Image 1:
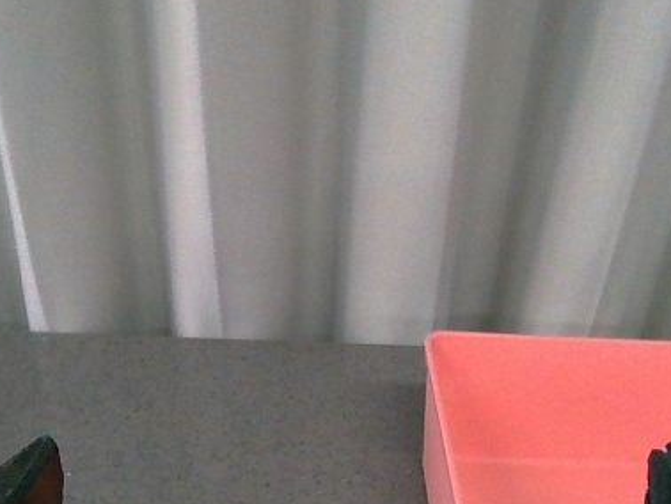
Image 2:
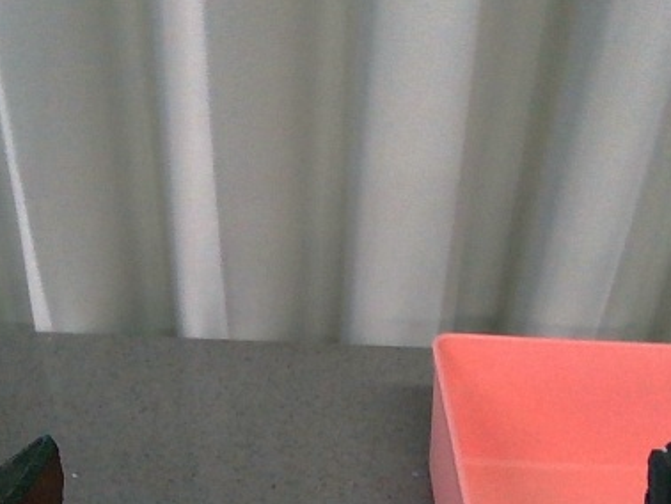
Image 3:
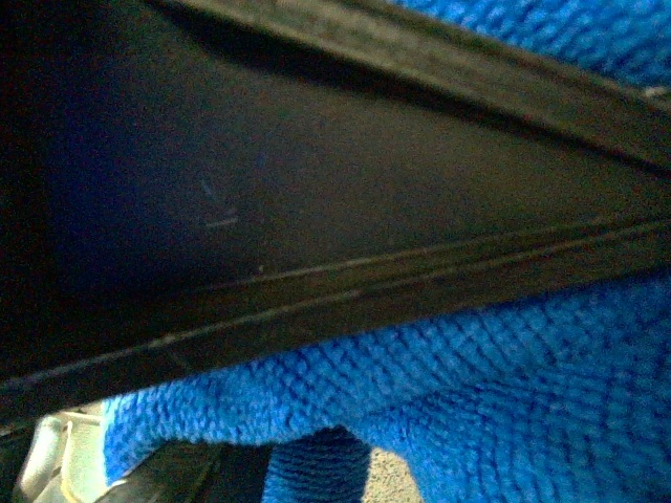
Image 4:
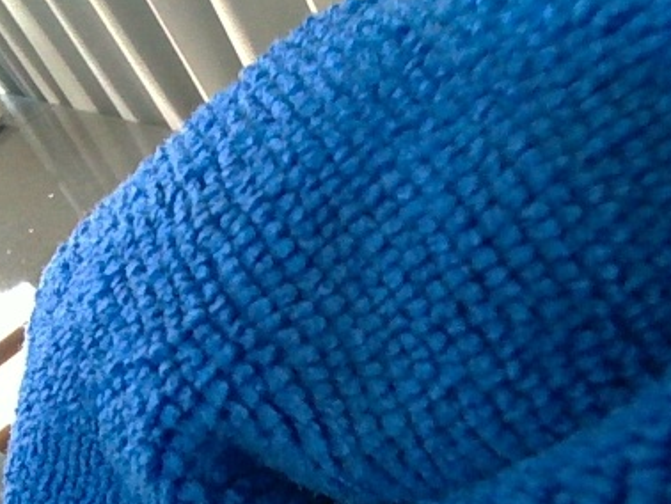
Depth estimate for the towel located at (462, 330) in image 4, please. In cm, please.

about 6.2 centimetres

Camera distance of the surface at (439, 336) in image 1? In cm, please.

about 50.0 centimetres

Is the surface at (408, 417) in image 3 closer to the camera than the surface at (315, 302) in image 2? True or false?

true

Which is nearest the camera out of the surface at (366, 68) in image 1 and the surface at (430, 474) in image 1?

the surface at (430, 474) in image 1

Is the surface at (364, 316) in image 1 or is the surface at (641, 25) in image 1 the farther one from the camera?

the surface at (364, 316) in image 1

